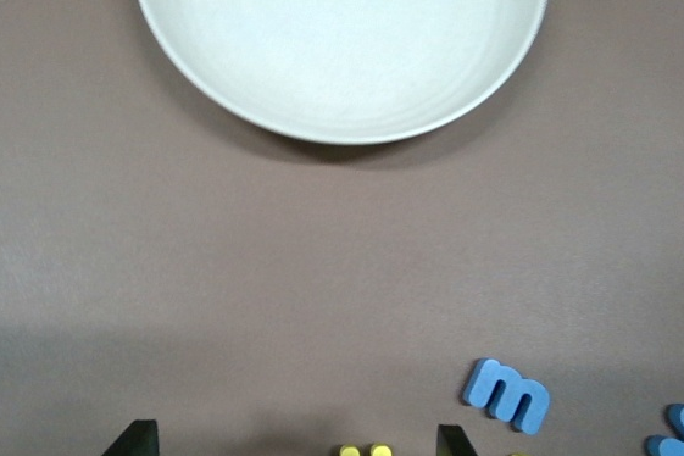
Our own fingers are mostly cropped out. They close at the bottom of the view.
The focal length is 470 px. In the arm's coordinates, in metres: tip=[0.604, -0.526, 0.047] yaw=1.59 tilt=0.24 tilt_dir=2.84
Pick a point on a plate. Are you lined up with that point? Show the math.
Plate: pixel (326, 56)
Spot straight below the gripper: (297, 420)
Offset right in the image: about 0.016 m
Offset up in the image: about 0.179 m
Image right, in the arm's axes = (cos(yaw), sin(yaw)) = (cos(1.59), sin(1.59)) = (-0.019, 1.000)
Image up, in the arm's axes = (-sin(yaw), cos(yaw)) = (-1.000, -0.019)
Move = offset right * image right + offset up * image up = 0.016 * (-0.019, 1.000) + 0.179 * (-1.000, -0.019) = (-0.179, 0.013) m
Goal = tip + move = (0.604, -0.526) + (-0.179, 0.013) = (0.425, -0.513) m
Distance to move = sqrt((-0.179)^2 + 0.013^2) = 0.179 m
Lined up (within 0.02 m)? 0.179 >= 0.02, so no
